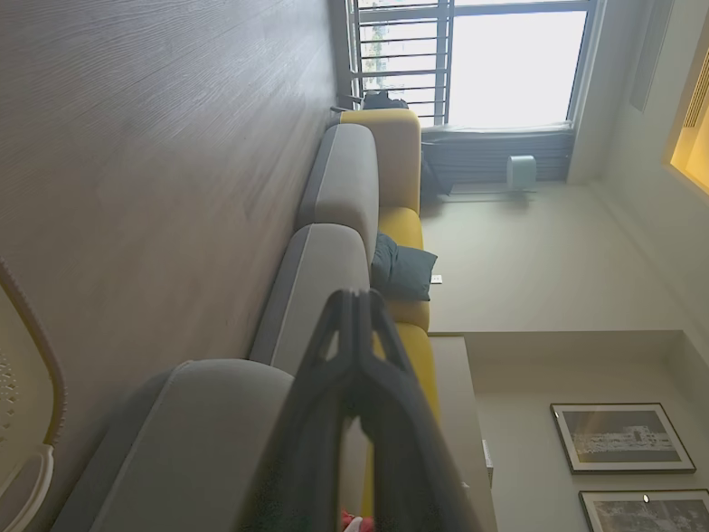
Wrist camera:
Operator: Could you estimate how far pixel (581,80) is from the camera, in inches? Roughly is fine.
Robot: 133 inches.
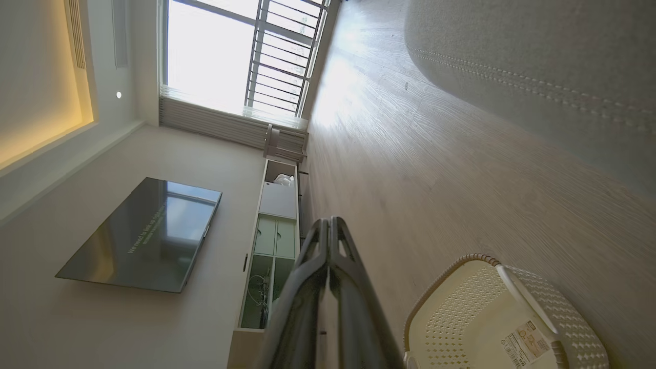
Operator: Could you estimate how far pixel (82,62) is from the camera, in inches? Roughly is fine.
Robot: 92 inches.
